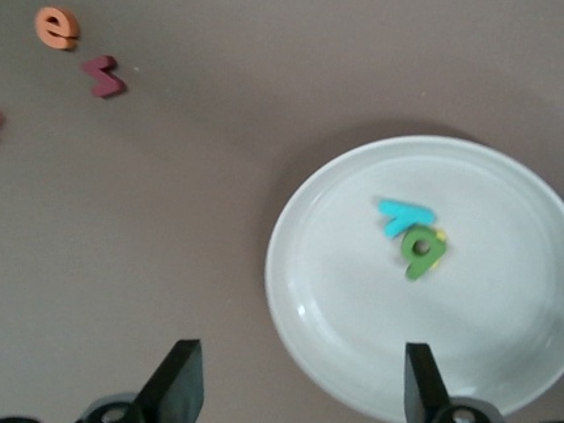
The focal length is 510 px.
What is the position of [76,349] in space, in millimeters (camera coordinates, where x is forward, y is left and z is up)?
(447, 169, -113)

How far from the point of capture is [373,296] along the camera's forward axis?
33.8cm

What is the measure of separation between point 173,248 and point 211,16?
0.166 metres

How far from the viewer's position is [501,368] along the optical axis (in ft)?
1.050

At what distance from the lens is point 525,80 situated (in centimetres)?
26.9

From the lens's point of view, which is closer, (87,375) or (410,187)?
(410,187)

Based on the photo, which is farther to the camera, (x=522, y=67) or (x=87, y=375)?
(x=87, y=375)

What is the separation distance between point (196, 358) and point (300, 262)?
188mm

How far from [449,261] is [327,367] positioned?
11.4 centimetres

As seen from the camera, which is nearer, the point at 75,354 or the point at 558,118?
the point at 558,118

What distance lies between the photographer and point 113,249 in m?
0.399

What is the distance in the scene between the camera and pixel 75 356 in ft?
1.477

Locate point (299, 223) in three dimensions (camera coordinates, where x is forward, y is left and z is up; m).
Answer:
(0.324, -0.011, -0.007)

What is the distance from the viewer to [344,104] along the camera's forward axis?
30.6 centimetres

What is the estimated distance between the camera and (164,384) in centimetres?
13.2

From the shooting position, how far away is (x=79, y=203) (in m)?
0.395

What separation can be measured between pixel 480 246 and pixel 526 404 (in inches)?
4.12

